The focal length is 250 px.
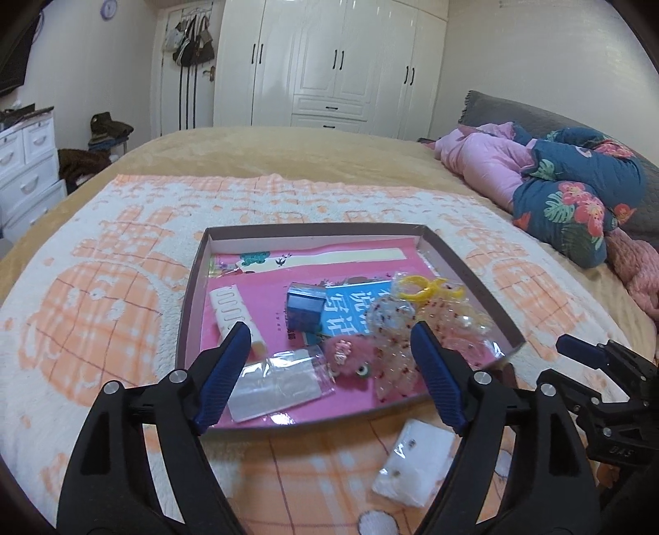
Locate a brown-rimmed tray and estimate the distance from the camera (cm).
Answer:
(190, 296), 19.3 cm

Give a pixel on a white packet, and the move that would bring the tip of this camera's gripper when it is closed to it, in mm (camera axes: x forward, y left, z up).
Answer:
(416, 465), offset (-10, -58, -100)

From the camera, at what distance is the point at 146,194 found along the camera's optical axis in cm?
40.6

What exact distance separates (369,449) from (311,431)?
4.3cm

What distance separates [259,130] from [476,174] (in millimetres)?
1072

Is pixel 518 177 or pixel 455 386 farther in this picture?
pixel 518 177

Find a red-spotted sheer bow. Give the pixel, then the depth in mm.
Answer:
(393,324), 198 mm

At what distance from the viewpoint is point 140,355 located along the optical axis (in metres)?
0.163

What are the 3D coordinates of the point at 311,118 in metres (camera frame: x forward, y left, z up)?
(2.254, 0.179, 1.441)

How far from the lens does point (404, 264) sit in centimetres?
32.6

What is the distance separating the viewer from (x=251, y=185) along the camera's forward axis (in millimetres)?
474

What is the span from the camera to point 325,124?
2.318m

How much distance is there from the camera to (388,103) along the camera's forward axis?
7.474 feet

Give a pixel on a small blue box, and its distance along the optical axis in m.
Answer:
(302,307), 0.193 m

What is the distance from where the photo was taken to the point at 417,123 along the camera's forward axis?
8.042ft

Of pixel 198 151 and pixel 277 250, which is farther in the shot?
pixel 198 151

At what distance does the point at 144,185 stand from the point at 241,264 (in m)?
0.394

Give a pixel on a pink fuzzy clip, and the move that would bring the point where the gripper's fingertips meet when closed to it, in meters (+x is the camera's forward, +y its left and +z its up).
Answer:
(350, 358), offset (0.046, -0.016, -0.036)

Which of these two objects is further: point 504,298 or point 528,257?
point 528,257

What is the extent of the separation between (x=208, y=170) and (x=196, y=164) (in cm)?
9.3

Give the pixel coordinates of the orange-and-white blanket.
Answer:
(103, 312)

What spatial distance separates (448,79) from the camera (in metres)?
2.007

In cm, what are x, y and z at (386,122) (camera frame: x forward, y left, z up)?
(240.3, -62.2, 151.0)
